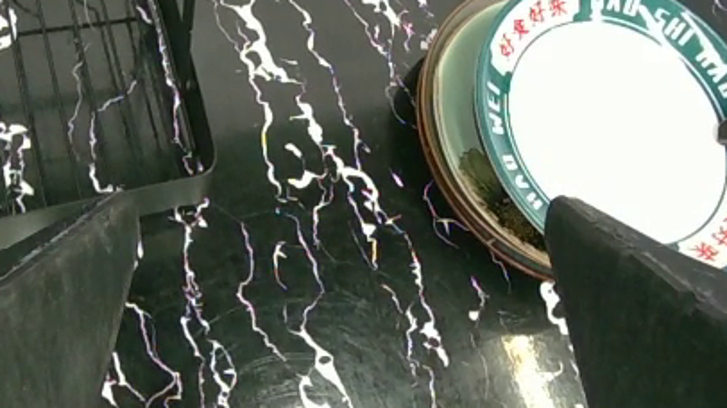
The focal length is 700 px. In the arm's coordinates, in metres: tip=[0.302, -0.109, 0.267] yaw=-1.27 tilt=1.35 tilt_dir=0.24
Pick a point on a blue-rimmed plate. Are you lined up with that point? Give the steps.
Blue-rimmed plate: pixel (606, 88)
Where the gripper would land if it went straight down: (218, 377)
Gap right in the image ≈ 0.218 m
Gap up in the image ≈ 0.175 m
Image right, in the arm's axes = (cos(yaw), sin(yaw)) = (cos(-1.27), sin(-1.27)) = (0.296, -0.955)
Image up, in the arm's axes = (-sin(yaw), cos(yaw)) = (0.955, 0.296)
Move = gap right × image right + gap up × image up = 0.218 × (0.296, -0.955) + 0.175 × (0.955, 0.296) = (0.232, -0.156) m
Target = tip + move = (0.302, -0.109) + (0.232, -0.156) = (0.534, -0.265) m
Length of the move = √(0.232² + (-0.156)²) = 0.280 m
Lined up (within 0.02 m)? 0.280 ≥ 0.02, so no
